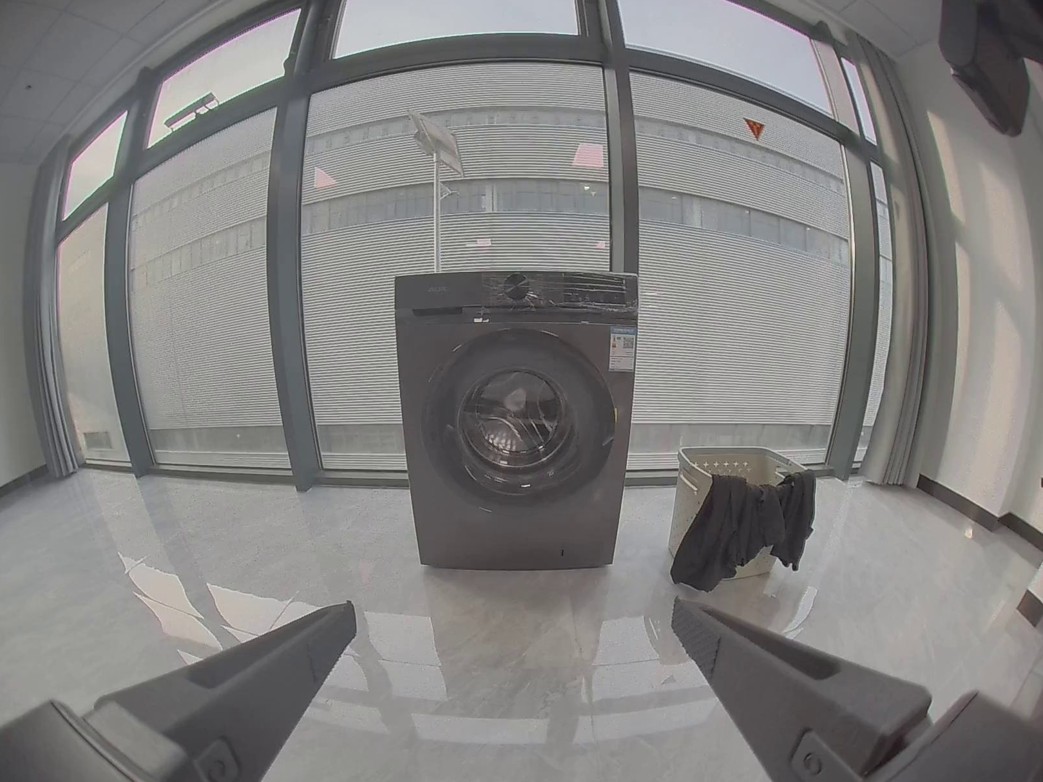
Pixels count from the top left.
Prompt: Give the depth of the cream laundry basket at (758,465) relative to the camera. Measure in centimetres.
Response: about 98.1 centimetres

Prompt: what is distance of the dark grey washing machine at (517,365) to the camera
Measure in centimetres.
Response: about 79.2 centimetres

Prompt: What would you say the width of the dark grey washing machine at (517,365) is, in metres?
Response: about 0.579 metres

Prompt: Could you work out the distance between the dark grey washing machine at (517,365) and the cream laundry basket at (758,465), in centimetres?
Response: about 89.9 centimetres

